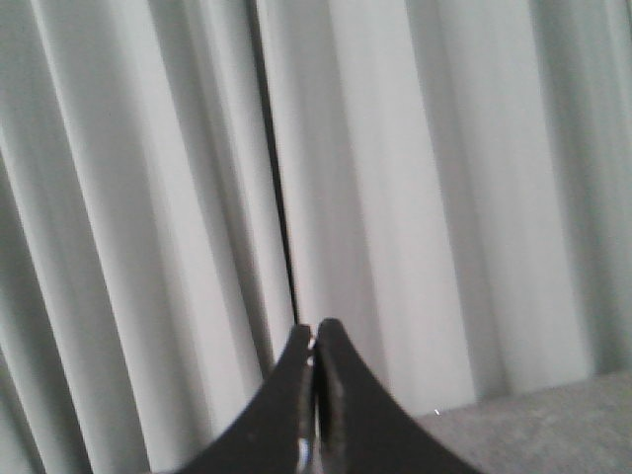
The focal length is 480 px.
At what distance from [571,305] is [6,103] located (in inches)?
31.95

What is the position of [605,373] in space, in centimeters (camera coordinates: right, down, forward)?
(41.3, 21.2, 70.3)

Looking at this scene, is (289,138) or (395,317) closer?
(289,138)

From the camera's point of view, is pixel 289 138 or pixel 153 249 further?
pixel 153 249

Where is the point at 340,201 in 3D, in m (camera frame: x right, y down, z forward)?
(0.029, -0.035, 0.684)

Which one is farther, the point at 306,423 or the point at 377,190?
the point at 377,190

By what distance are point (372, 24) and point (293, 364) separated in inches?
24.27

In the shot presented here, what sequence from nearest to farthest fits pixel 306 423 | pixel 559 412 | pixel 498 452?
pixel 306 423, pixel 498 452, pixel 559 412

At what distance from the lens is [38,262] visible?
0.67m

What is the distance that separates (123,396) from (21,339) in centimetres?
16.6

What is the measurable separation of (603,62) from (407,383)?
20.61 inches

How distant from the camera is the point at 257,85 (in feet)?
2.13

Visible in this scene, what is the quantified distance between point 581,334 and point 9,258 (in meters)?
0.81

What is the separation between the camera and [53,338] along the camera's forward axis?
0.72 m

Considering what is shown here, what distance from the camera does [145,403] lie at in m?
0.70

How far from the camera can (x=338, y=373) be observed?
3.44 inches

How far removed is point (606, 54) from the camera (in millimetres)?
652

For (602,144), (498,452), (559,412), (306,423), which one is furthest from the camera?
(602,144)

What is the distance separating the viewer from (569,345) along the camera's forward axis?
688 millimetres

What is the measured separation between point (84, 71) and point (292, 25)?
285 millimetres

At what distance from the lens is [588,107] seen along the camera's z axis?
2.197ft

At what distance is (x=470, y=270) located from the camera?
68.7 centimetres

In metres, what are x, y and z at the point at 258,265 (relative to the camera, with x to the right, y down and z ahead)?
(-0.086, 0.054, 0.677)
